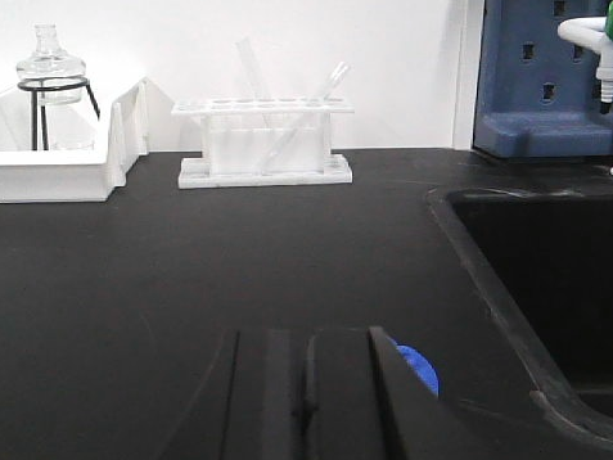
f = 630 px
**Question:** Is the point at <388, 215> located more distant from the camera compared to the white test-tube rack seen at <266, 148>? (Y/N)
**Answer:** N

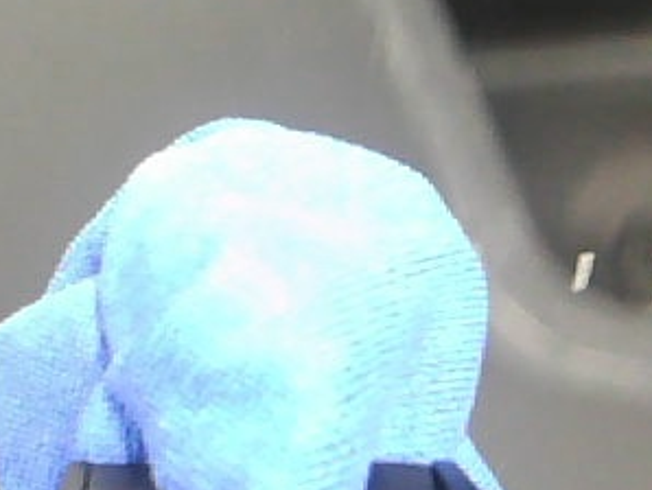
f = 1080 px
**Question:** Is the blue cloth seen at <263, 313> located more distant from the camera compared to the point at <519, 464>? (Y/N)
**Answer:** N

